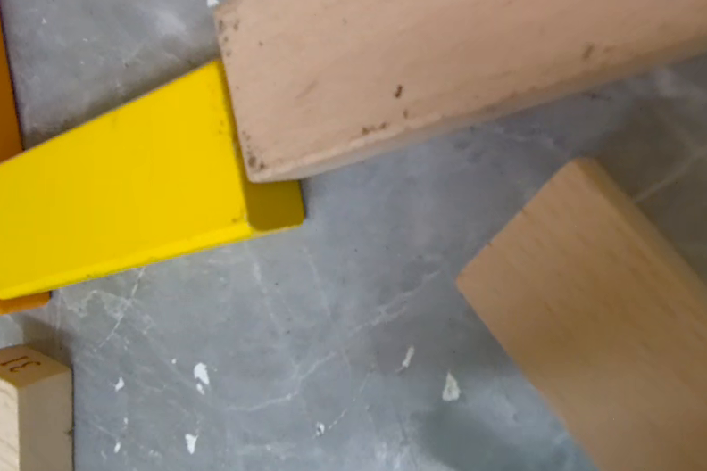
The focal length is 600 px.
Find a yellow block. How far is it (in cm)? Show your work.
Location: (137, 189)
Edge pixels: (114, 111), (152, 261)
Size in the image = √((152 − 114)² + (261 − 111)²) = 155 px
Actual size ≈ 3.0 cm
Depth = focal length × actual size / size in the image = 600 × 3.0 / 155 = 11.6 cm
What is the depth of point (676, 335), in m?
0.08
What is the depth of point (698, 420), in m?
0.08
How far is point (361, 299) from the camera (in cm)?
11.8
